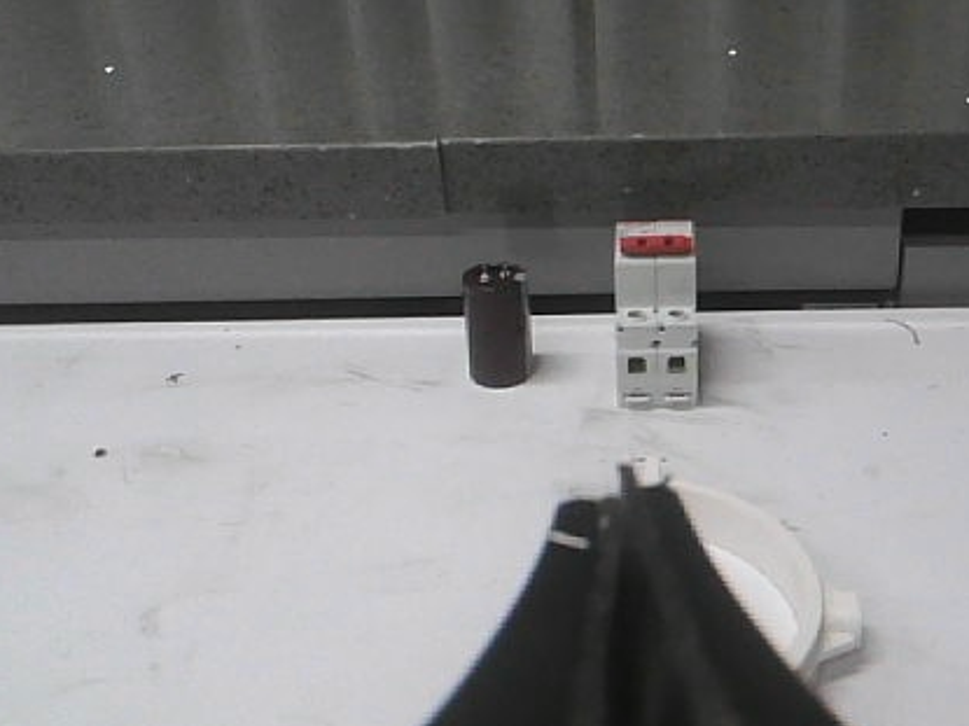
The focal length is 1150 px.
How far is the breaker in front of your fingers, counting only the direction they point? Round it. Reply in plain English. In the gripper's forward direction, the gap from the tips to the breaker measures 37 cm.
